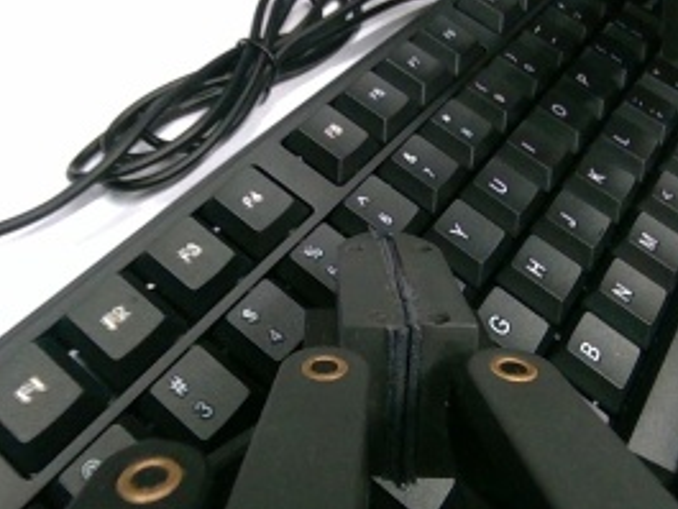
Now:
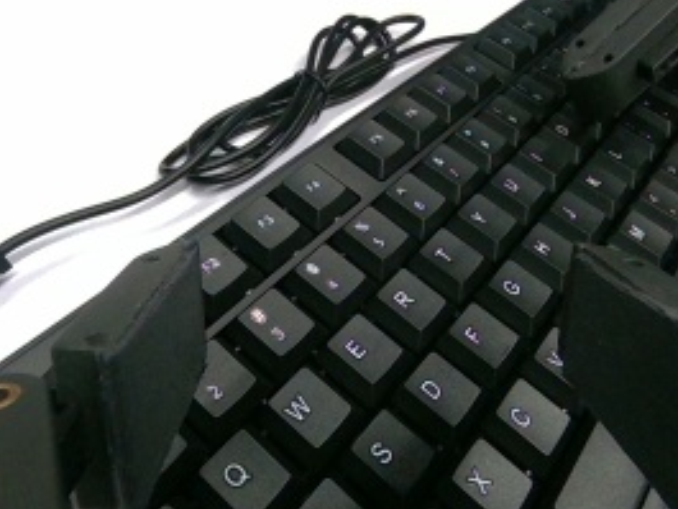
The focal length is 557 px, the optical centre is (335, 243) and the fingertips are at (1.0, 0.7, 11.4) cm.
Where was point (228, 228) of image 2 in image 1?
[142, 262]
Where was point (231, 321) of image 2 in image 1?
[141, 394]
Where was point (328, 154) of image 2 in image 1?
[274, 153]
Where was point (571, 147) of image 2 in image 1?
[570, 131]
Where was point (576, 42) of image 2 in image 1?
out of view
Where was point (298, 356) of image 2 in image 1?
[227, 438]
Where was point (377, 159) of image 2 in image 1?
[333, 158]
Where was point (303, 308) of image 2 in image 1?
[237, 368]
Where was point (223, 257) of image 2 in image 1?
[133, 304]
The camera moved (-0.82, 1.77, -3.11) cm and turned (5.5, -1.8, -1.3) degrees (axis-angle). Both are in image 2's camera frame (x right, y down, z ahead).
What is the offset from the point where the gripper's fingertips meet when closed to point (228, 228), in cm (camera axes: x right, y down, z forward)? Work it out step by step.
Match in image 1: (142, 262)
Lens distortion: small
Corrected for the turn = (142, 262) rotated by (-5.5, 1.8, 1.3) degrees = (159, 311)
Parallax in y = 311 - 228 = 83 px
Pixels from centre = 311 - 243 = 68 px
Depth = (focal length * move down - pixels from centre * move ahead) / parallax = (557 * 1.77 - 68 * (-3.11)) / 83 = (985.89 - (-211.48)) / 83 = 1197.37 / 83 = 14.4 cm
Right of the camera = (x - centre x) * depth / focal length = (228 - 335) * 14.4 / 557 = -2.8 cm
Down from the camera = (y - centre y) * depth / focal length = (228 - 243) * 14.4 / 557 = -0.4 cm
Offset = (right, down, depth) - fingertips = (-2.8, -0.4, 14.4) - (1.0, 0.7, 11.4) = (-3.8, -1.1, 3.0) cm
Between the fingers? no
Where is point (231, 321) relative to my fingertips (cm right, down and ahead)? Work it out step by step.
Match in image 1: (141, 394)
Lens distortion: small
Corrected for the turn = (141, 394) rotated by (-5.5, 1.8, 1.3) degrees = (151, 447)
Parallax in y = 447 - 321 = 126 px
Pixels from centre = 447 - 243 = 204 px
Depth = (focal length * move down - pixels from centre * move ahead) / parallax = (557 * 1.77 - 204 * (-3.11)) / 126 = (985.89 - (-634.44)) / 126 = 1620.33 / 126 = 12.9 cm
Right of the camera = (x - centre x) * depth / focal length = (231 - 335) * 12.9 / 557 = -2.4 cm
Down from the camera = (y - centre y) * depth / focal length = (321 - 243) * 12.9 / 557 = 1.8 cm
Offset = (right, down, depth) - fingertips = (-2.4, 1.8, 12.9) - (1.0, 0.7, 11.4) = (-3.4, 1.1, 1.5) cm
Between the fingers? maybe
